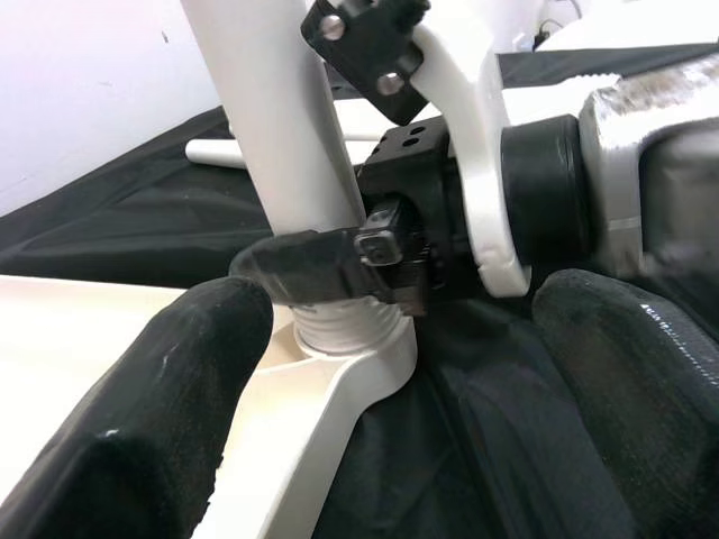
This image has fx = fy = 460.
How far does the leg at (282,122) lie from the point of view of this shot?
0.147 m
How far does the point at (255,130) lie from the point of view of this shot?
0.150 m
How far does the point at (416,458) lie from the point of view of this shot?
0.179 m
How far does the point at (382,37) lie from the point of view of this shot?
0.110 m
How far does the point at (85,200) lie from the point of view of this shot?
0.471 m
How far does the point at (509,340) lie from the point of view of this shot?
0.216 m
